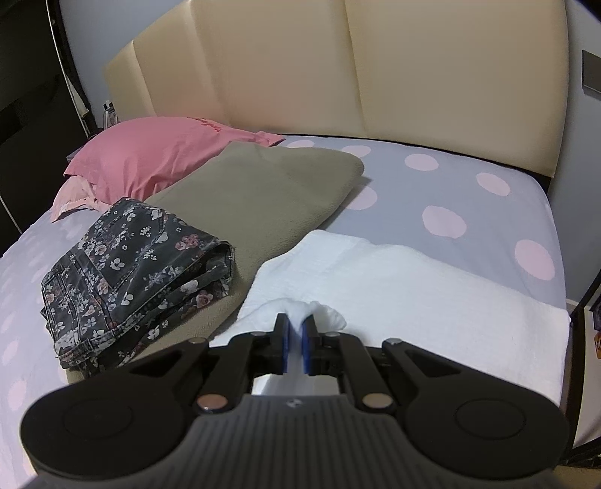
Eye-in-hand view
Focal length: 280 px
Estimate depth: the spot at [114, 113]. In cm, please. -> About 121.2 cm
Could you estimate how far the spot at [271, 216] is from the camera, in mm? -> About 364 mm
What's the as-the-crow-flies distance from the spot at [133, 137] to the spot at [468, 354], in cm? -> About 80.5 cm
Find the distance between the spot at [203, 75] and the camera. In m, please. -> About 0.728 m
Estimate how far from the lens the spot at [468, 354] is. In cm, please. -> About 18.5 cm
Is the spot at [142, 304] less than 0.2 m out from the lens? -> No
